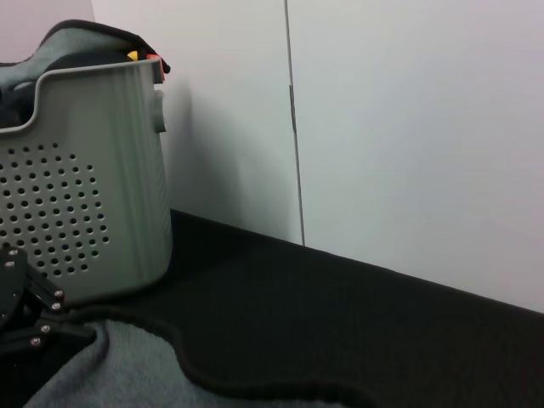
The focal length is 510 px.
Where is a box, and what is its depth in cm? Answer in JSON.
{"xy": [85, 186], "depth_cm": 41.3}
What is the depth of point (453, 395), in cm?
33.9
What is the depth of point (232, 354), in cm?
39.3
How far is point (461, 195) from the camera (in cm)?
43.0
